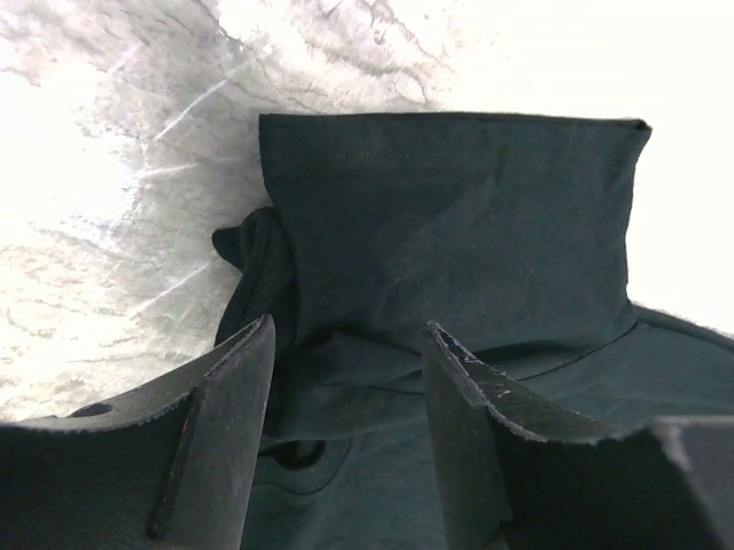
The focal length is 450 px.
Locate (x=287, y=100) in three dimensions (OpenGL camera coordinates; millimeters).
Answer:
(-28, 64, -162)

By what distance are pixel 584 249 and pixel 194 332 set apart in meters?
0.21

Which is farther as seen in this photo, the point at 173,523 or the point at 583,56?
the point at 583,56

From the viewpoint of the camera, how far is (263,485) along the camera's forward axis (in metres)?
0.24

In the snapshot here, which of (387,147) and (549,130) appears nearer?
(387,147)

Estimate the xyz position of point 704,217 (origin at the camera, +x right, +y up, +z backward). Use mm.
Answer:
(216, 39, -282)

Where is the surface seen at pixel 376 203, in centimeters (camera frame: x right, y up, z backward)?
(0.5, 3.1, -18.5)

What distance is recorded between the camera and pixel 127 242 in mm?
167

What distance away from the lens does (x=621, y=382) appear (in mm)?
304

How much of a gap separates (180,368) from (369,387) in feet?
0.36

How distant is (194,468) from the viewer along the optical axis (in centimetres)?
8.2

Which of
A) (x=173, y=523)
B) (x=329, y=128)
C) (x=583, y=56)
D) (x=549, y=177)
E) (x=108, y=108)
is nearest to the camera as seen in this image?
(x=173, y=523)

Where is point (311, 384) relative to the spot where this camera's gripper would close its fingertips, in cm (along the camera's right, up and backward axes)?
(-1.6, -2.6, -3.3)

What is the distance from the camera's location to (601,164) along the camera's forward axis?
8.92 inches

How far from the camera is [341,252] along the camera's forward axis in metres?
0.18

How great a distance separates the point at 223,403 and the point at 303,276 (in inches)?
3.32

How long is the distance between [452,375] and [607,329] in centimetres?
21.9

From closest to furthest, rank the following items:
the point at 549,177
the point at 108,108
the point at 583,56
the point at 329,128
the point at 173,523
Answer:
the point at 173,523, the point at 108,108, the point at 329,128, the point at 583,56, the point at 549,177

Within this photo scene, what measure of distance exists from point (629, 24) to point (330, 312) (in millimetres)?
183

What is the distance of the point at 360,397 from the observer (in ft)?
0.64

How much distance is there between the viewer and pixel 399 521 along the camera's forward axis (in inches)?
12.92

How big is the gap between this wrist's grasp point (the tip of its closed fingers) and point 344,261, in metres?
0.04

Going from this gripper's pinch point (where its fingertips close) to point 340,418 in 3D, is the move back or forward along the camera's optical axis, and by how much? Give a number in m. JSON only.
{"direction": "forward", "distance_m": 0.043}

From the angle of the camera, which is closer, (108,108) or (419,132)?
(108,108)

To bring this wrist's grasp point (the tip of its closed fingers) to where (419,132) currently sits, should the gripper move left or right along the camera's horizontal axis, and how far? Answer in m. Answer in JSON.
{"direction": "right", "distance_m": 0.028}

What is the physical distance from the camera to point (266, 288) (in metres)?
0.17

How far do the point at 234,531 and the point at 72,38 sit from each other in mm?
146
